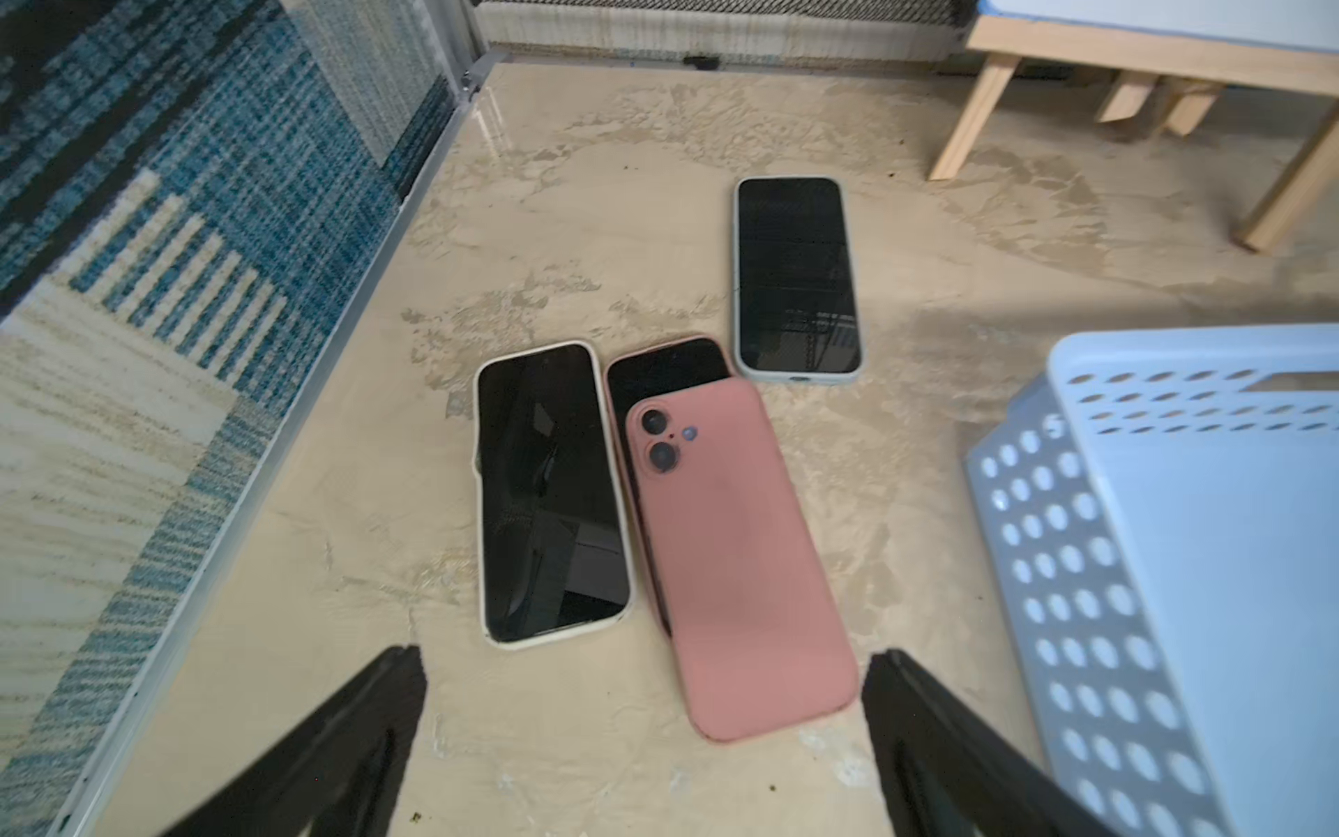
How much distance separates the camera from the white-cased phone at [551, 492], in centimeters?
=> 24.8 cm
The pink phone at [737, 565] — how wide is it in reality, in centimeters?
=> 7.3 cm
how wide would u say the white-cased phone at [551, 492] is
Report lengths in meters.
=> 0.073 m
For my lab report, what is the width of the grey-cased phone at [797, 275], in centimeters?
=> 7.2 cm
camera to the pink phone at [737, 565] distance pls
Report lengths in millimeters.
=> 217 mm
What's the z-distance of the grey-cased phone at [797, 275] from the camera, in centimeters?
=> 28.7 cm
